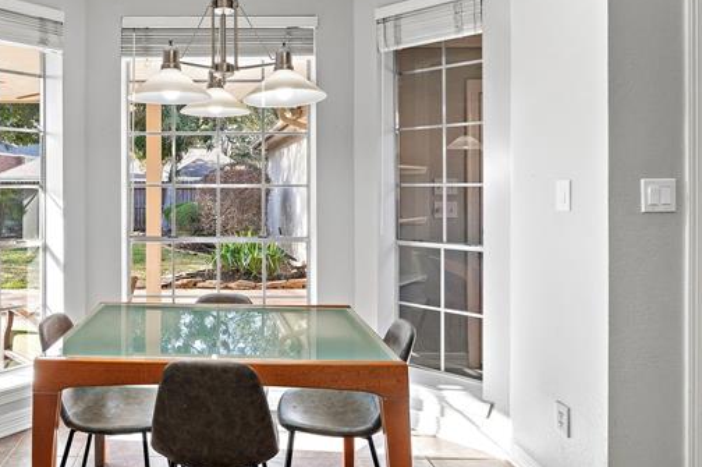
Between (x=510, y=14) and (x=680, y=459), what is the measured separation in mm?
2122

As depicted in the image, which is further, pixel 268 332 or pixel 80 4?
pixel 80 4

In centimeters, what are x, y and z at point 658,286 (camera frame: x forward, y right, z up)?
(288, 114, -19)

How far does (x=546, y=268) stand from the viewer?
3.28 m

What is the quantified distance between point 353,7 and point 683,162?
6.85ft

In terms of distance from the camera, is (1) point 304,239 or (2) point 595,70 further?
(1) point 304,239

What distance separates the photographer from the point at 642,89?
2814 millimetres

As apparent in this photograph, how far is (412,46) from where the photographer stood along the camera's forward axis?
3987mm

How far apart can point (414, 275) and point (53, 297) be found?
216 cm

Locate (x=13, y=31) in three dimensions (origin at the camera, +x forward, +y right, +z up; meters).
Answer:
(3.36, -1.89, 1.14)

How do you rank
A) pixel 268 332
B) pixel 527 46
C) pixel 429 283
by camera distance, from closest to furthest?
1. pixel 268 332
2. pixel 527 46
3. pixel 429 283

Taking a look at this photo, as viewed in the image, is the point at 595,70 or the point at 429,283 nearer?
the point at 595,70

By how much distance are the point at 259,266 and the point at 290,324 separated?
4.33 feet

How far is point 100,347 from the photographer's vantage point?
7.61ft

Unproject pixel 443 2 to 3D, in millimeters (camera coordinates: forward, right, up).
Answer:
(3787, 491, 1296)

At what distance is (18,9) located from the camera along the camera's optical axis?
338 cm

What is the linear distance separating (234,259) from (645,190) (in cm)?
228

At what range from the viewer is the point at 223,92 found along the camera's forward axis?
7.98 feet

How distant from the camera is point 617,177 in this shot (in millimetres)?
2832

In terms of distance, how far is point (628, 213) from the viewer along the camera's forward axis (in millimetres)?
2845

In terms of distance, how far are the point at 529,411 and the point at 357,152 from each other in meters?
1.70

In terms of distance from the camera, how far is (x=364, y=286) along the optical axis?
417 cm

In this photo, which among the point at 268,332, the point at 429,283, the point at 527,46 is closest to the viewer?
the point at 268,332
